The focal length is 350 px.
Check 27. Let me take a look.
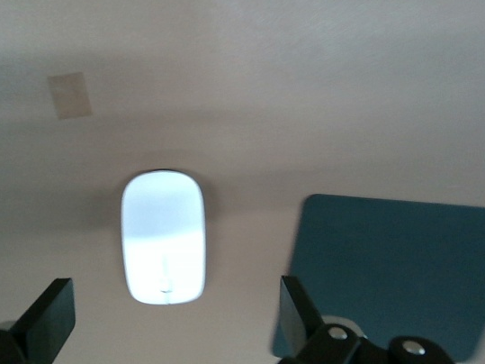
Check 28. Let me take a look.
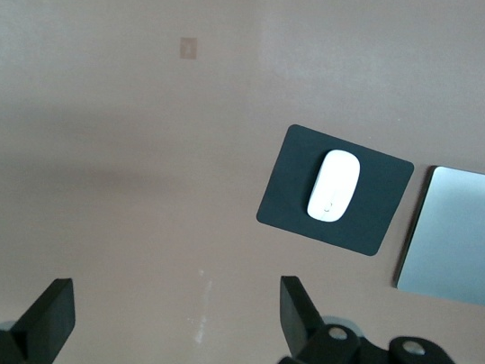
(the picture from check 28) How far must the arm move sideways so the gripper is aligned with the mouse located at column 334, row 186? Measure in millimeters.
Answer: Right 206 millimetres
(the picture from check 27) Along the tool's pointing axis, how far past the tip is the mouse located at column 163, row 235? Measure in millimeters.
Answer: 94 millimetres
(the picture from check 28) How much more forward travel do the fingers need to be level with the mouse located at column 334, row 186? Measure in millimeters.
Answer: 347 millimetres
